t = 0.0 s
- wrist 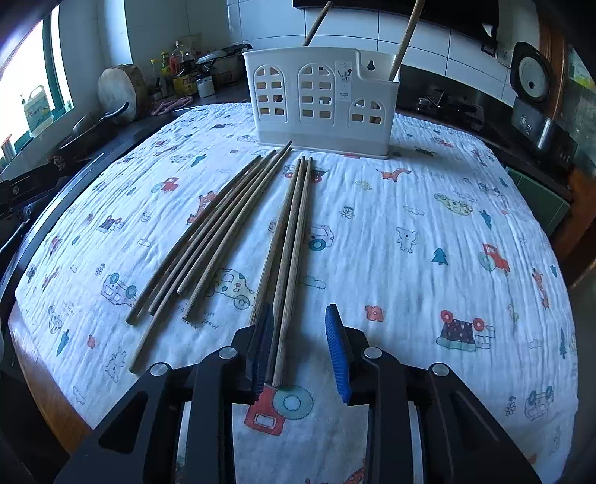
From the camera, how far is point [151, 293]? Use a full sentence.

Relative to the camera, point [151, 293] sits at a depth of 15.6 centimetres.

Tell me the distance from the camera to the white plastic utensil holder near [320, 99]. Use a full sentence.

The camera is separated from the white plastic utensil holder near [320, 99] by 22.8 centimetres.

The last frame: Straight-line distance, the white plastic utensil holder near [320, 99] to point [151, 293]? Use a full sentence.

The white plastic utensil holder near [320, 99] and point [151, 293] sit about 27.0 centimetres from each other.

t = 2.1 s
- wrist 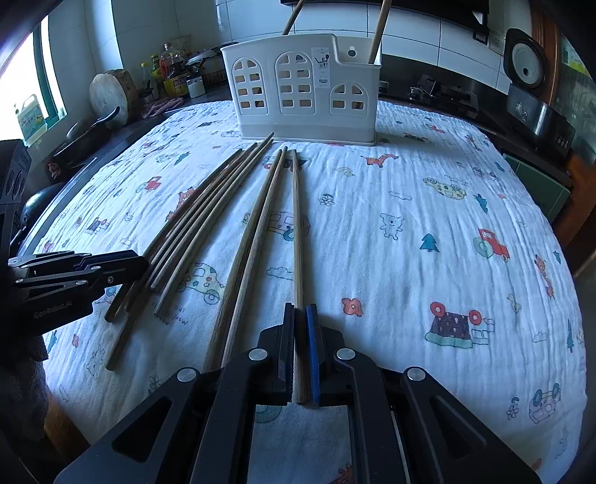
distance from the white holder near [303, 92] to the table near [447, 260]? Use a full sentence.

The straight-line distance between the white holder near [303, 92] and the table near [447, 260] is 23.1 centimetres.

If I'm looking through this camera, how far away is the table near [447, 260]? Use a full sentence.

The range from the camera to the table near [447, 260] is 14.3 centimetres.

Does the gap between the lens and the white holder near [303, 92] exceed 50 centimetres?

Nope

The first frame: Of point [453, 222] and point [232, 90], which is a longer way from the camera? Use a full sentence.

As for point [453, 222] and point [232, 90], the farther away is point [232, 90].

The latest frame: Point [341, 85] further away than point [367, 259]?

Yep

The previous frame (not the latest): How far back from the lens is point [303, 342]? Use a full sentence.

From the lens, point [303, 342] is about 13.1 centimetres away.

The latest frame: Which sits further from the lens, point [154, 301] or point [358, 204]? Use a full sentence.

Between point [358, 204] and point [154, 301], the object deeper in the scene is point [358, 204].

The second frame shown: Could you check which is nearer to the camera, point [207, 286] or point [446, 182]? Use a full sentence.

Looking at point [207, 286] and point [446, 182], the camera sits closer to point [207, 286].

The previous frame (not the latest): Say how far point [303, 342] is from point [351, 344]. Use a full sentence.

Measured in 3D, the distance from point [303, 342] to point [351, 344] is 5.4 centimetres.

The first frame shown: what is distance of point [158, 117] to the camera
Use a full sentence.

Point [158, 117] lies at roughly 61.3 centimetres from the camera.

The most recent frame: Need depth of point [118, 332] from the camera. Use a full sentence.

Looking through the camera, point [118, 332] is about 12.4 centimetres away.

